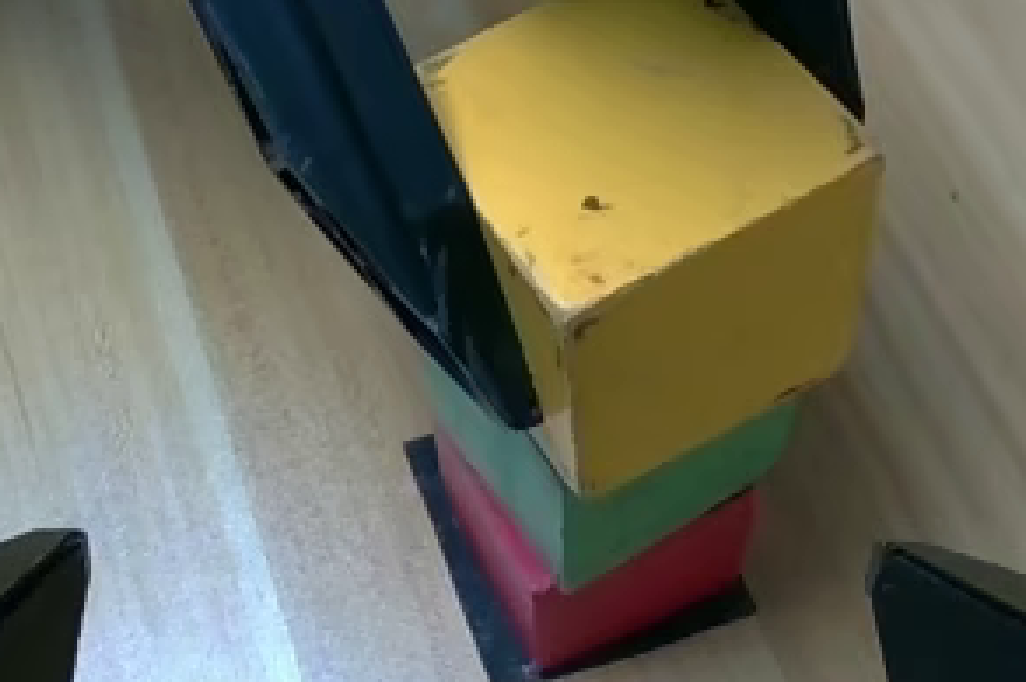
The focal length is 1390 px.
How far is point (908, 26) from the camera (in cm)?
30.3
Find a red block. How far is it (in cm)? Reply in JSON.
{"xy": [614, 596], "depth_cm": 22.9}
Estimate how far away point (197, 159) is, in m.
0.31
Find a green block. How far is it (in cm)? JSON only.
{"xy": [656, 508], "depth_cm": 20.4}
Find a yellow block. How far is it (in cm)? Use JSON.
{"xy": [656, 208], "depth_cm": 14.8}
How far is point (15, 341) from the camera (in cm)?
29.6
